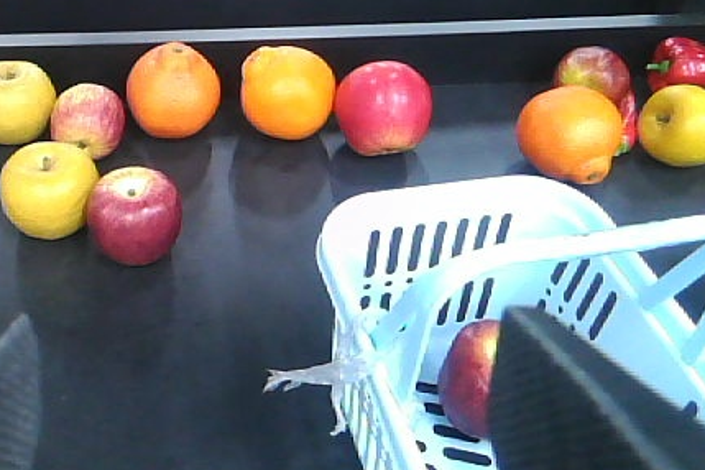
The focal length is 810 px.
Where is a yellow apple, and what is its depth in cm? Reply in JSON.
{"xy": [12, 96], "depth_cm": 74.3}
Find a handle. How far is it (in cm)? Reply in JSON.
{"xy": [403, 331], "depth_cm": 41.2}
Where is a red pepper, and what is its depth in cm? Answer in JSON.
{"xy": [684, 59], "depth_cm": 85.8}
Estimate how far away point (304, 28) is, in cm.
85.6
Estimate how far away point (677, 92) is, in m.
0.788
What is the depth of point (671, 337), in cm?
47.9
